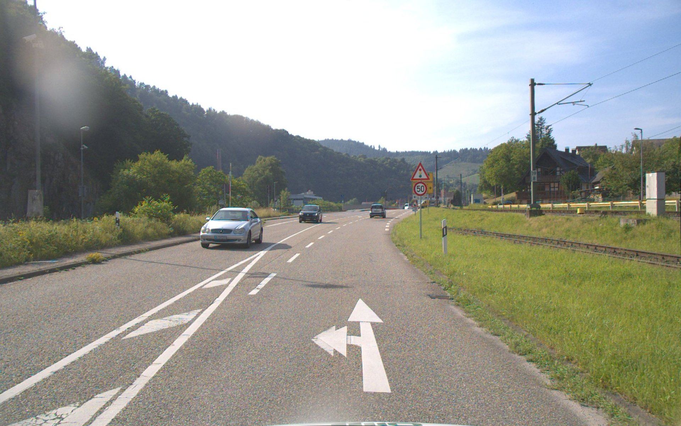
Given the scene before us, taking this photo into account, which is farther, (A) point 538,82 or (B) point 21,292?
(A) point 538,82

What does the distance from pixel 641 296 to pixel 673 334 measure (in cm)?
197

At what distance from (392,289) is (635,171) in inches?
1886

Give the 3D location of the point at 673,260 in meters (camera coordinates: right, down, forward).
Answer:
(7.14, 1.07, 12.48)

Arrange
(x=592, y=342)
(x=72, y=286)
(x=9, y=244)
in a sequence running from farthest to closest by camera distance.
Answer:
(x=9, y=244)
(x=72, y=286)
(x=592, y=342)

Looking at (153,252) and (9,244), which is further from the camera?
(153,252)

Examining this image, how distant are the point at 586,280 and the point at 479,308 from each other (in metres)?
2.86

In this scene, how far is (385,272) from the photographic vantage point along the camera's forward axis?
1289 centimetres

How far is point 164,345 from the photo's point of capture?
5.89m

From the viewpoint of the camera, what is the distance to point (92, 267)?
1283 cm

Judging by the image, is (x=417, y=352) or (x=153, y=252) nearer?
(x=417, y=352)

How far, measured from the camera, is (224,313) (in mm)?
7744

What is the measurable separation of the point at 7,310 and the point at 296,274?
5.60m

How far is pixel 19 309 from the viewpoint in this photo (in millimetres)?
7708

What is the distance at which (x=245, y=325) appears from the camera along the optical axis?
7.05m

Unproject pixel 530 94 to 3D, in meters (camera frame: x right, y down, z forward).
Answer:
(10.85, -6.45, 33.81)

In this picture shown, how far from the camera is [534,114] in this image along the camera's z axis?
33788 mm

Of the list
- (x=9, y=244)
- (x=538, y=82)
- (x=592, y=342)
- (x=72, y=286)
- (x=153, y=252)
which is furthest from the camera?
(x=538, y=82)

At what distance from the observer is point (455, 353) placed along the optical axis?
5.87 meters

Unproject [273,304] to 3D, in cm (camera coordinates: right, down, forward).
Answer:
(-109, 136, 859)

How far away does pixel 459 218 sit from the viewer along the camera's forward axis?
44.8 m

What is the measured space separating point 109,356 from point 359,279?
6.58 meters

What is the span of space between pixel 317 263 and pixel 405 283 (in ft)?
12.8
